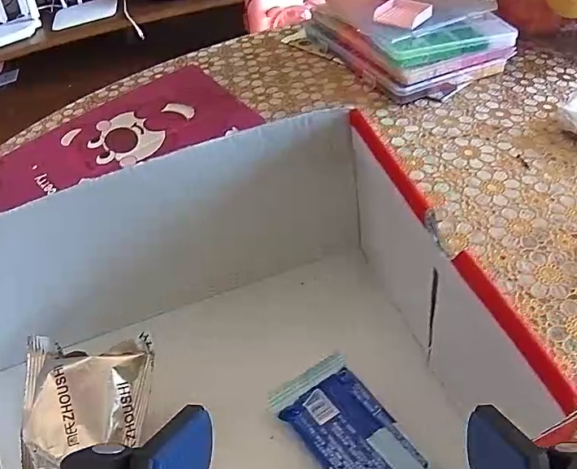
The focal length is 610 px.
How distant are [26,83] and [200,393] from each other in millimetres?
1738

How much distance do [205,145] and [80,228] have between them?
0.082 m

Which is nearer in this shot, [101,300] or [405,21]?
[101,300]

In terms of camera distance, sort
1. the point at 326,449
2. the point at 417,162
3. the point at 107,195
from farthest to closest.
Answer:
the point at 417,162 > the point at 107,195 > the point at 326,449

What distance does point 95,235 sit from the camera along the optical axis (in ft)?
1.079

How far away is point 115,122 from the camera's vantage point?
20.75 inches

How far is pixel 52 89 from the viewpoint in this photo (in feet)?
5.626

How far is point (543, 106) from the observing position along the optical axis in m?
0.511

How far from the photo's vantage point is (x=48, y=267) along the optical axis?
329 millimetres

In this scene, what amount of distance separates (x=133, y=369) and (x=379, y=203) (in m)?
0.158

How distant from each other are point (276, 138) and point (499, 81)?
31.4 cm

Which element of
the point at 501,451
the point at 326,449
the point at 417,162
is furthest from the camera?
the point at 417,162

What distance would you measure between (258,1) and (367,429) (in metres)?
1.405

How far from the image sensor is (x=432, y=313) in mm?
300

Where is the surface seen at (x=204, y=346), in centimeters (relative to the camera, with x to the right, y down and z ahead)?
(-5.1, 6.6, 35.8)

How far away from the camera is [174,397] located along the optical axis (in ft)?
1.096

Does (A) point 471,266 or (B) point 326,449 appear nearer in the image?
(A) point 471,266

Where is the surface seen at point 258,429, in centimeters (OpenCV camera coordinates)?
(-1.7, 10.3, 31.3)

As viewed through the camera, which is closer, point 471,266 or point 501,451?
point 501,451

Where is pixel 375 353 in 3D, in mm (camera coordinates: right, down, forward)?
(49, 67, 340)

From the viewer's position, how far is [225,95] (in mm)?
530

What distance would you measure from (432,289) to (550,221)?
0.550 feet

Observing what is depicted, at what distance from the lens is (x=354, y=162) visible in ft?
1.154
